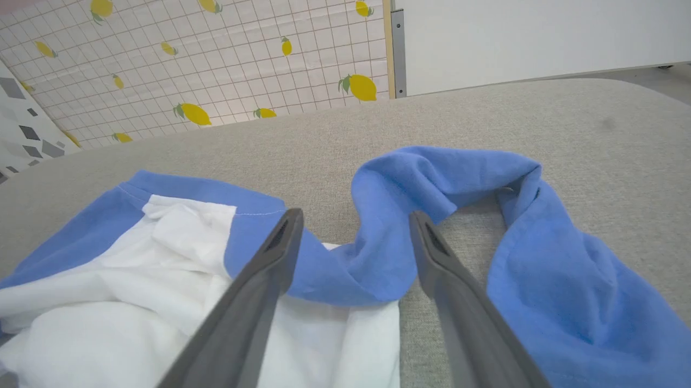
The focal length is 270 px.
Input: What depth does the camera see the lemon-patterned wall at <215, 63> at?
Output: 802 millimetres
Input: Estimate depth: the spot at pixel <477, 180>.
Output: 165 millimetres
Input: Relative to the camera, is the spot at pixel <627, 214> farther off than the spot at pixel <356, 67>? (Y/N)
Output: N
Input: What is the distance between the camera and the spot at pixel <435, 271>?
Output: 79 millimetres
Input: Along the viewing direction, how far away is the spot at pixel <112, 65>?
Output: 809 millimetres
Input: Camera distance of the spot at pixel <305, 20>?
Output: 721 millimetres
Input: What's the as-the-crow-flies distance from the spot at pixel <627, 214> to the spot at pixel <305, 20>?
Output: 789 millimetres
